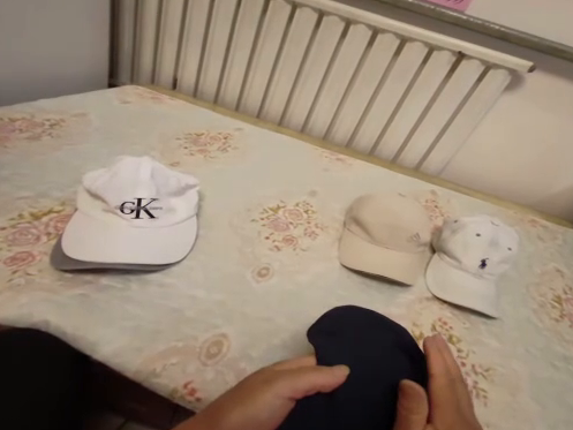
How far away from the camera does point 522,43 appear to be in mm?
777

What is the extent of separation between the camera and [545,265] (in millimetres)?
834

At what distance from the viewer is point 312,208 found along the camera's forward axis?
0.806 meters

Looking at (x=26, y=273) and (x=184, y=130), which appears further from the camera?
(x=184, y=130)

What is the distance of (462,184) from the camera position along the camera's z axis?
1.159 meters

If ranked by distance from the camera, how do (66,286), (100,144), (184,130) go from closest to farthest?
(66,286)
(100,144)
(184,130)

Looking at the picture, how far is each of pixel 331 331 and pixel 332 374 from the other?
0.080 metres

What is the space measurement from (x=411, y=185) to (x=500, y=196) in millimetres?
370

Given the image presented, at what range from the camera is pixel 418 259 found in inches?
27.83

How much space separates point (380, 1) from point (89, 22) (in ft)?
2.516

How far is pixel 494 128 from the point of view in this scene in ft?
3.247

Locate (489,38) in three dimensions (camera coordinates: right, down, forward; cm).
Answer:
(51.2, -59.2, 79.6)

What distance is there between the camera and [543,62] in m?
0.806

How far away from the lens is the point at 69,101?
98.0 cm

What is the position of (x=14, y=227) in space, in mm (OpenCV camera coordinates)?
(-384, 15, 611)

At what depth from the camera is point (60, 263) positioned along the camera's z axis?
56.4 centimetres

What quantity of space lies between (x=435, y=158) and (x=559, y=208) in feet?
1.516

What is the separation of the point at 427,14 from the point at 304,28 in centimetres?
34.2

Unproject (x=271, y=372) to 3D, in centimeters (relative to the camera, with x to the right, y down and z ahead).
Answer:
(-0.7, 14.6, 29.7)

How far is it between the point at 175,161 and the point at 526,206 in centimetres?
107.2

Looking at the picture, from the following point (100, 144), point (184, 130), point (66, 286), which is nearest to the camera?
point (66, 286)

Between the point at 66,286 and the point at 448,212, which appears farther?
the point at 448,212
